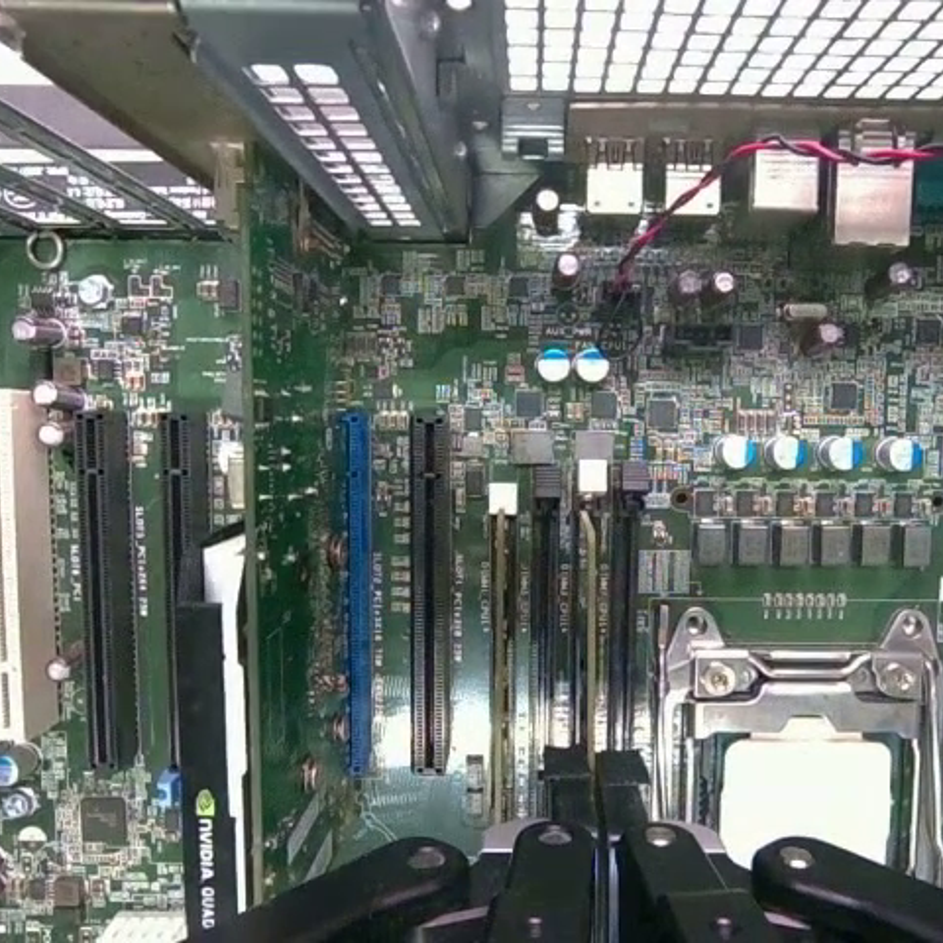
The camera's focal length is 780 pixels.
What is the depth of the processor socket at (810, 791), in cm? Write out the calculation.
Physical size ≈ 4.3 cm
Edge pixels: (722, 794), (891, 789)
Size in the image = sqrt((891 - 722)^2 + (794 - 789)^2) = 169 px
Depth = focal length * physical size / size in the image = 780 * 4.3 / 169 = 19.8 cm
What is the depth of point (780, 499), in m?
0.198
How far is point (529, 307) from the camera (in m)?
0.194
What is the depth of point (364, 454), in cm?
19.1
